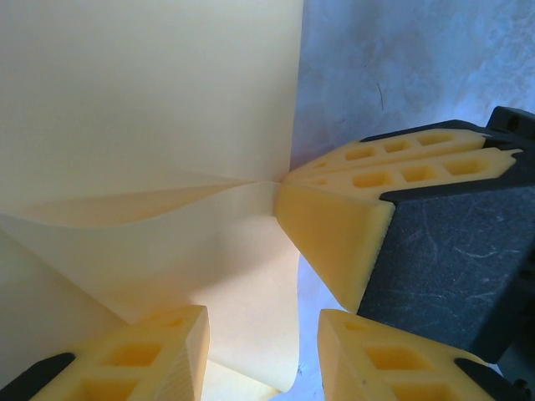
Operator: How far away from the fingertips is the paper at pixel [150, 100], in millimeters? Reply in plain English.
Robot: Measured from the fingertips, the paper at pixel [150, 100] is 67 mm away.
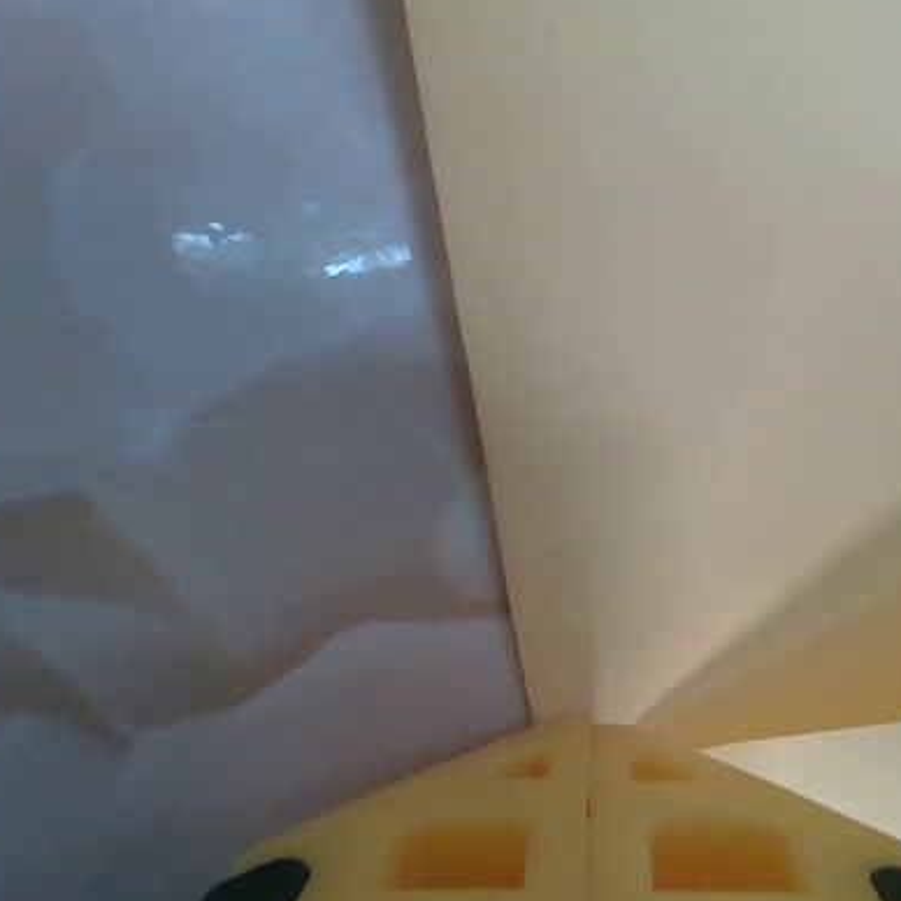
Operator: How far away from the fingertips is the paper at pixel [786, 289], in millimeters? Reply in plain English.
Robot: Measured from the fingertips, the paper at pixel [786, 289] is 53 mm away.
